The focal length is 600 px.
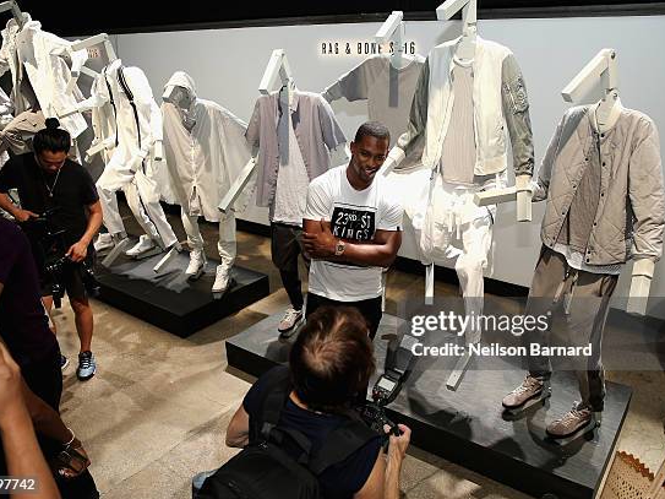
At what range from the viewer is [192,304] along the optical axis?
14.5 feet

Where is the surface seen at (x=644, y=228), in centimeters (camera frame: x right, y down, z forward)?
(125, -8, 241)

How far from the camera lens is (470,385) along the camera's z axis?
329 centimetres

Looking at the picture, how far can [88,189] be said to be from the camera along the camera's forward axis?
3.46m

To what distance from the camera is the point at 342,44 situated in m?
4.72

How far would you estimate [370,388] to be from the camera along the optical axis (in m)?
3.32

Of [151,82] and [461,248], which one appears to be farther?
[151,82]

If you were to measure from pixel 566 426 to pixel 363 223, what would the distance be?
135 centimetres

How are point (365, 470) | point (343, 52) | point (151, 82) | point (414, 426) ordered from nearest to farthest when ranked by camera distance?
point (365, 470) → point (414, 426) → point (343, 52) → point (151, 82)

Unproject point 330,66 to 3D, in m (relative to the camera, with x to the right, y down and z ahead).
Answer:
(-0.02, -1.51, 4.97)

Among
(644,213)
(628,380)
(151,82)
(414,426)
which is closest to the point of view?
(644,213)

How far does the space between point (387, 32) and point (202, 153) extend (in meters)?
1.73

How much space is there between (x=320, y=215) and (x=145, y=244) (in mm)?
3121

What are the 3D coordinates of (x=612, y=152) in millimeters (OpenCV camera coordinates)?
(1146, -396, 2461)

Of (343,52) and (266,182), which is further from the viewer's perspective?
(343,52)

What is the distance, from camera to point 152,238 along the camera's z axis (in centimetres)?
518

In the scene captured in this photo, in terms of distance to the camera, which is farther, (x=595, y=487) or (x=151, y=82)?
(x=151, y=82)

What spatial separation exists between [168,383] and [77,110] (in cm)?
225

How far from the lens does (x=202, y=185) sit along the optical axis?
444 cm

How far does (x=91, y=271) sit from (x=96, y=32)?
3838mm

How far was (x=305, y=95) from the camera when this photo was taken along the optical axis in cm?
367

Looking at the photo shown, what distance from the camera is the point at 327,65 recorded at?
4.98 meters

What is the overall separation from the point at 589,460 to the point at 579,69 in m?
2.42
